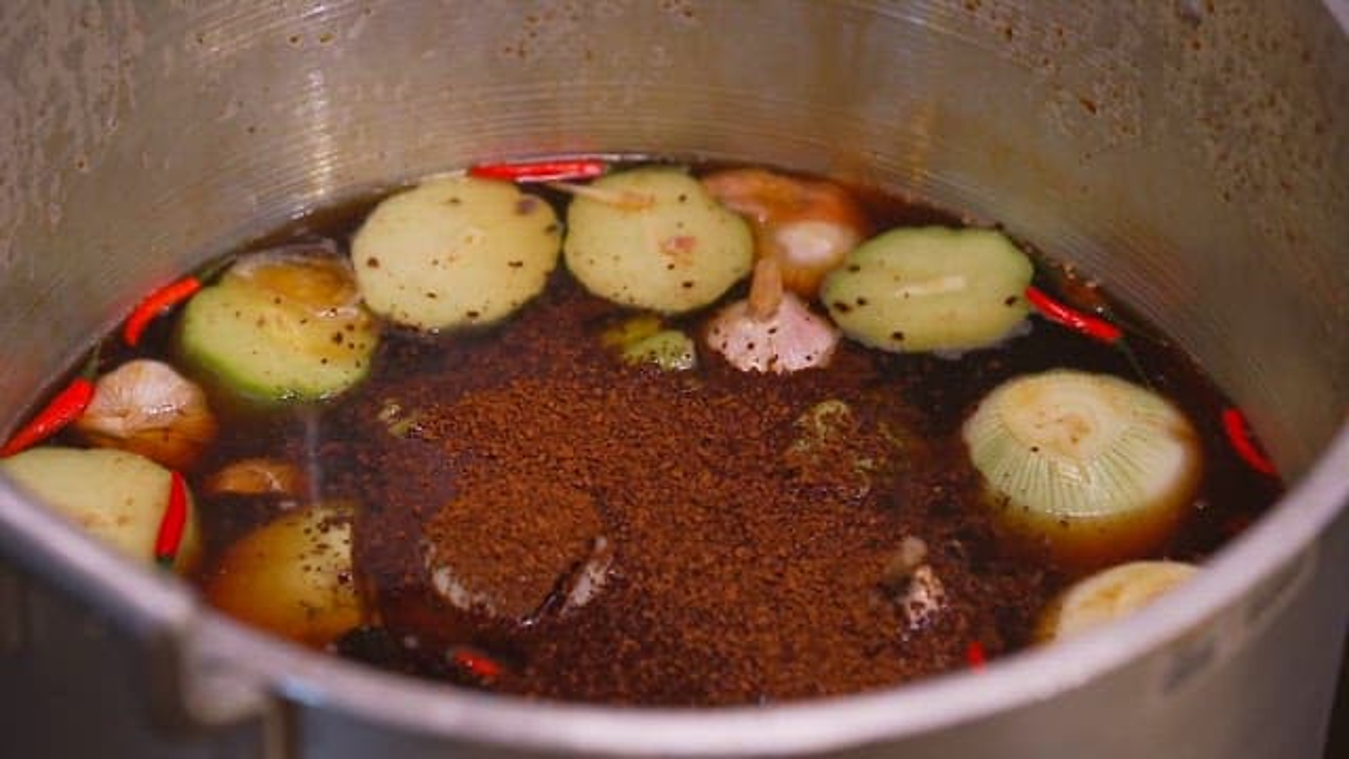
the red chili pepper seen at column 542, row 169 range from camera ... 1.11 m
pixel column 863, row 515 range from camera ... 0.96 m
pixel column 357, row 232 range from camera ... 1.08 m
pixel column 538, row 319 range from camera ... 1.04 m
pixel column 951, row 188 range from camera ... 1.10 m
